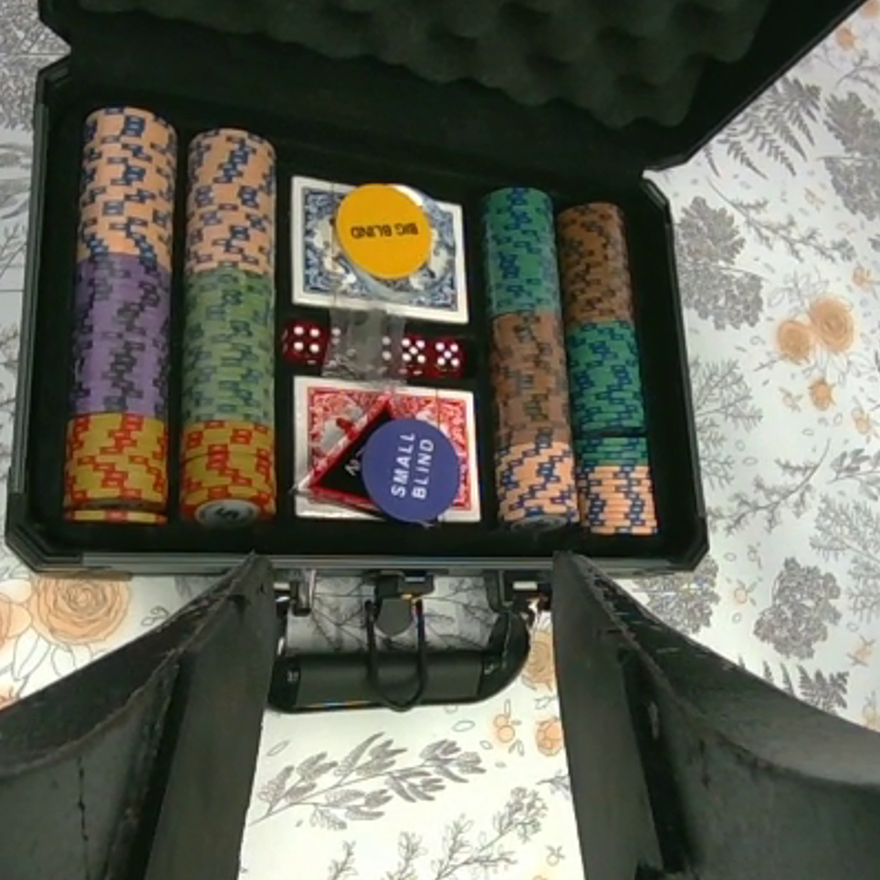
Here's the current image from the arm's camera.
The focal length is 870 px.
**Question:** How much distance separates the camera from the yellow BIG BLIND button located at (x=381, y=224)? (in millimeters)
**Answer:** around 413 mm

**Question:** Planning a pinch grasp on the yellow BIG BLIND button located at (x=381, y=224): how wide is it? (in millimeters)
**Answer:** around 46 mm

